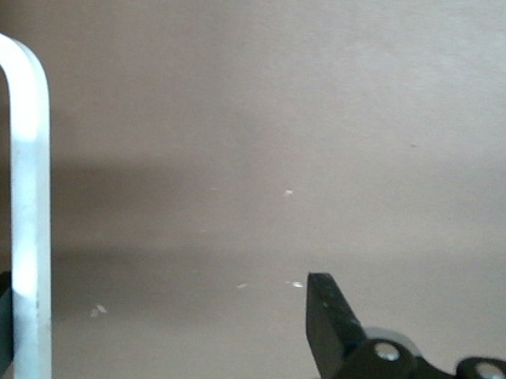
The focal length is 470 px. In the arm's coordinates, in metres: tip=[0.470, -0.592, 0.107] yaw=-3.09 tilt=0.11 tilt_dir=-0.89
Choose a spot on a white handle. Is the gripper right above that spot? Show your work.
White handle: pixel (29, 95)
Spot straight below the gripper: (194, 227)
Error right in the image ≈ -0.033 m
Error up in the image ≈ 0.071 m
Image right, in the arm's axes = (cos(yaw), sin(yaw)) = (cos(-3.09), sin(-3.09)) = (-0.999, -0.052)
Image up, in the arm's axes = (-sin(yaw), cos(yaw)) = (0.052, -0.999)
Move = error right * image right + error up * image up = -0.033 * (-0.999, -0.052) + 0.071 * (0.052, -0.999) = (0.037, -0.069) m
Goal = tip + move = (0.470, -0.592) + (0.037, -0.069) = (0.507, -0.661) m
Length of the move = sqrt(0.037^2 + (-0.069)^2) = 0.078 m
Lined up (within 0.02 m)? 0.078 >= 0.02, so no
